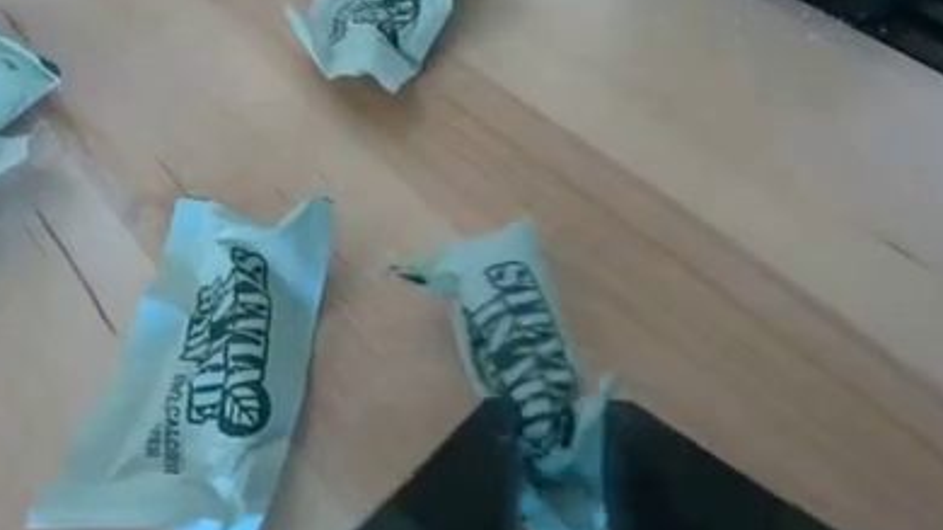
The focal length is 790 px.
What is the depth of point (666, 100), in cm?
15.3
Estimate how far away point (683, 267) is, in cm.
13.0
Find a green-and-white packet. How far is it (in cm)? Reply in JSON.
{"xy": [487, 274], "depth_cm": 11.3}
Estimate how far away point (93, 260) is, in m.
0.137
